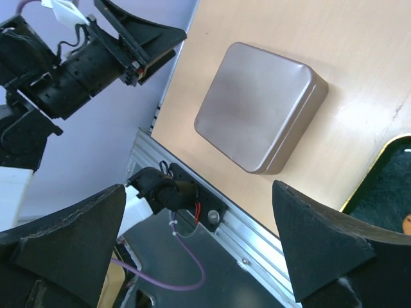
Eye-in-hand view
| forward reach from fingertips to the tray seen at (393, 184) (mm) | 101 |
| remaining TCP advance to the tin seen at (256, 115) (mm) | 229 |
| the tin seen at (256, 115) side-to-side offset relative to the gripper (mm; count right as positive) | +86 |
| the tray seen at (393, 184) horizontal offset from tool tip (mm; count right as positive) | +251 |
